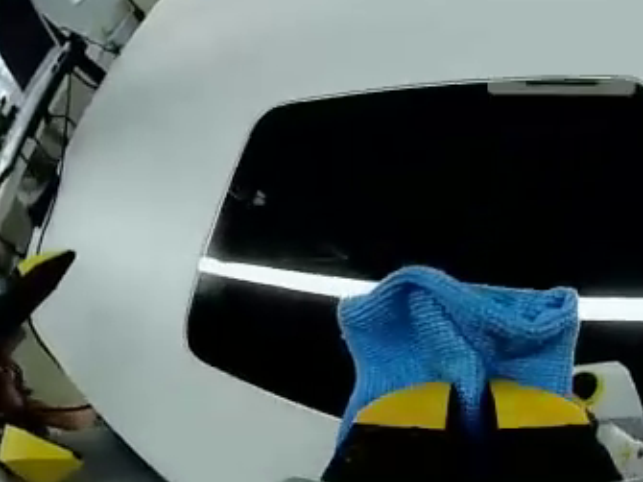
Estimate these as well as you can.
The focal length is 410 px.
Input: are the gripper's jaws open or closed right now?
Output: closed, or nearly so
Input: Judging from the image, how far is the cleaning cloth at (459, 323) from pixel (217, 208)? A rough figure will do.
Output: ~19 cm
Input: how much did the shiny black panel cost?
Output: the photo can't tell me what the black panel cost.
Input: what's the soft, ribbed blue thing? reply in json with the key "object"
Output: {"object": "cloth"}
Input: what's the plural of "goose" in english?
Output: geese
